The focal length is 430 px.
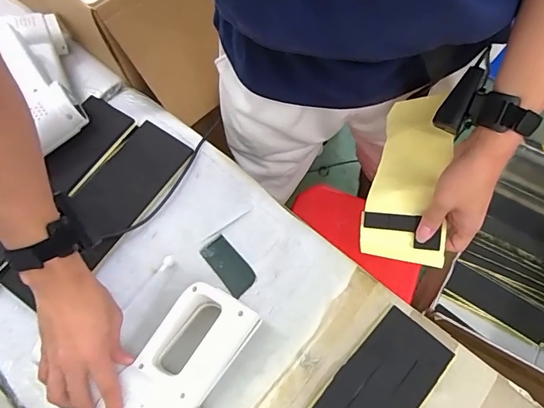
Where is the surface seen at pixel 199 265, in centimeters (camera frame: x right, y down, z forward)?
(-10.0, 8.4, 59.8)

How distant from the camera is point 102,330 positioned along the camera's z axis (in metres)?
0.439

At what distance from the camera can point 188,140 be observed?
2.376ft

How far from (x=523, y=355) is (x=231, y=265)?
106.4 cm

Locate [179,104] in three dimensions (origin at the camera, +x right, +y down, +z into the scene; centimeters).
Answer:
(-15.3, -16.6, 72.3)

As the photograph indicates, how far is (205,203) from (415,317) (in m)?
0.326

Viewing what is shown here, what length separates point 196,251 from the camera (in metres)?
0.603

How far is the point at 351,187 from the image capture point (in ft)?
3.635

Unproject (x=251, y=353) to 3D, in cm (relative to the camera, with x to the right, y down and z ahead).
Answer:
(-2.6, 18.7, 54.0)

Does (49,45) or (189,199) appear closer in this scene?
(189,199)

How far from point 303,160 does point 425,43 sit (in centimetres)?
42.8

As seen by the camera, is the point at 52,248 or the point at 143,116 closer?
the point at 52,248

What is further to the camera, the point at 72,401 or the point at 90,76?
the point at 90,76

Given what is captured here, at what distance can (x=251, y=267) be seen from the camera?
0.584m

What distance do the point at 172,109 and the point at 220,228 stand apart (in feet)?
0.765

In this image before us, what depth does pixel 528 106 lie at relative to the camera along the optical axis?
40.4 centimetres

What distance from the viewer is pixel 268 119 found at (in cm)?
60.4

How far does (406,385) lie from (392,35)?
0.702m

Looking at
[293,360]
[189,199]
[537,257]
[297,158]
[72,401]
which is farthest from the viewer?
[537,257]

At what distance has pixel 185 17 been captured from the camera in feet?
2.268

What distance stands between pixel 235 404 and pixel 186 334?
0.102m

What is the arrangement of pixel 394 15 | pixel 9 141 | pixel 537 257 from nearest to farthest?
pixel 394 15 < pixel 9 141 < pixel 537 257

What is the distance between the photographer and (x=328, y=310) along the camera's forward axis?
0.556 meters
